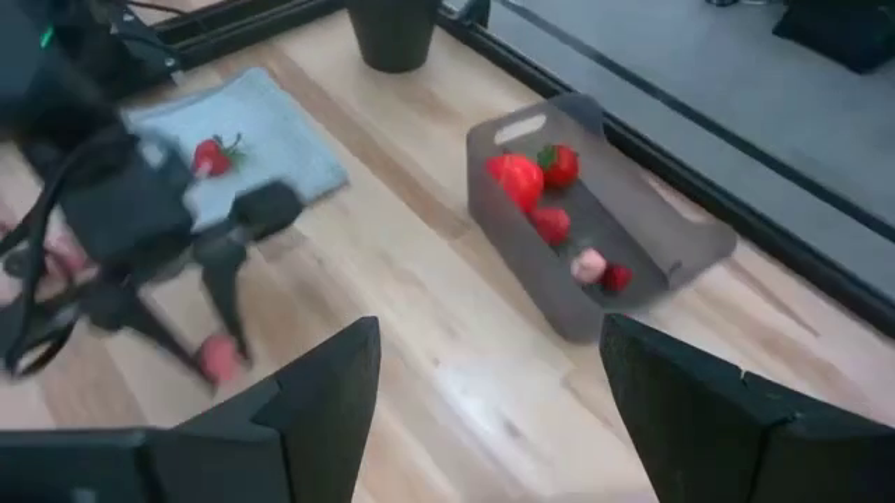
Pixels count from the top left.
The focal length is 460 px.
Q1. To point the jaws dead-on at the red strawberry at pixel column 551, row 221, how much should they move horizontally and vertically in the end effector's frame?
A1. 7.8 cm to the right; 5.8 cm down

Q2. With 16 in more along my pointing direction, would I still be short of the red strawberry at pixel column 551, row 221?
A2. no

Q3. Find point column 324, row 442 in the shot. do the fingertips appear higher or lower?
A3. higher

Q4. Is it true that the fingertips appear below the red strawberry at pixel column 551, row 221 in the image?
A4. yes

